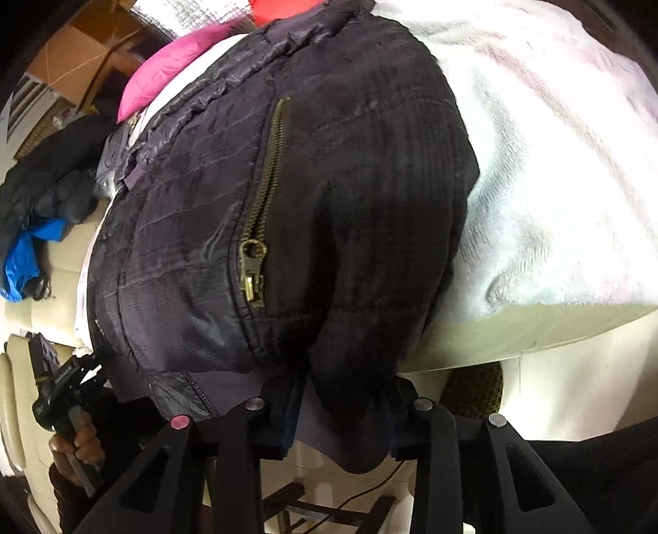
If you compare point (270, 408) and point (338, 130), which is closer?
point (270, 408)

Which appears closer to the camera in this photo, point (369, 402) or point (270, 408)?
point (270, 408)

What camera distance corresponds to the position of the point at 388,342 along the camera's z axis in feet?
0.31

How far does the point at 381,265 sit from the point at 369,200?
0.081ft

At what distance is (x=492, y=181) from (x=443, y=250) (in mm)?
52

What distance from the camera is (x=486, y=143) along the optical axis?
0.10 metres

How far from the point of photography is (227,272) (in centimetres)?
11.0

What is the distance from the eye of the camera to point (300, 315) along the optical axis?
0.11m

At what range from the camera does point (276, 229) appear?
0.11 meters

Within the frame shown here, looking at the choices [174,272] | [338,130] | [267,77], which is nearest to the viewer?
[338,130]

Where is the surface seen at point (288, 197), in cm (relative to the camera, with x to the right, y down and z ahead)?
(-2.0, -4.0, 10.5)

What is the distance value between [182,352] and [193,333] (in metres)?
0.02

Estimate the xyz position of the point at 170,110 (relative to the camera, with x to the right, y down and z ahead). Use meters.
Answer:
(-0.223, -0.244, 0.226)

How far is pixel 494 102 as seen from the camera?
91 millimetres

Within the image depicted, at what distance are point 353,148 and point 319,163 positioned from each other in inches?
0.64

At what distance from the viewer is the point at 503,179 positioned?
9.2cm

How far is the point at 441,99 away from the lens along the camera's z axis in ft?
0.29
